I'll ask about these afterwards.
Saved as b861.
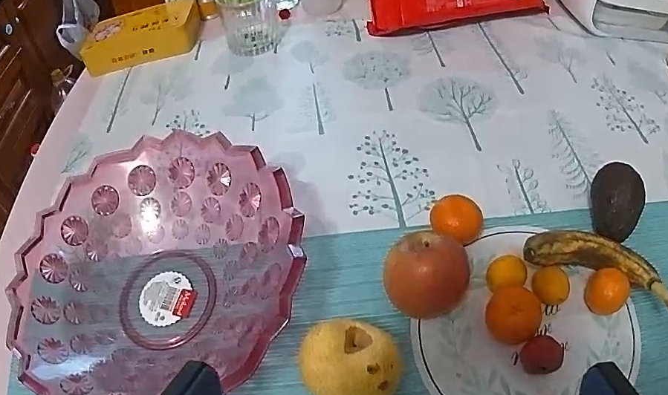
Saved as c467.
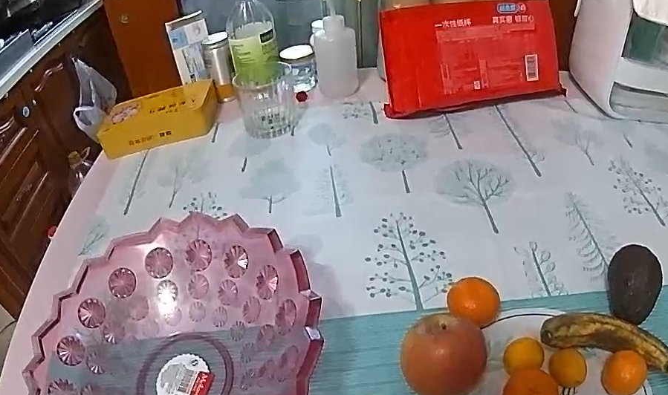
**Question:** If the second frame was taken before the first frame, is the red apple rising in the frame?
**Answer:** yes

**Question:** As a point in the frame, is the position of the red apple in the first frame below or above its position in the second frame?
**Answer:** above

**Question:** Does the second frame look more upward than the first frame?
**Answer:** yes

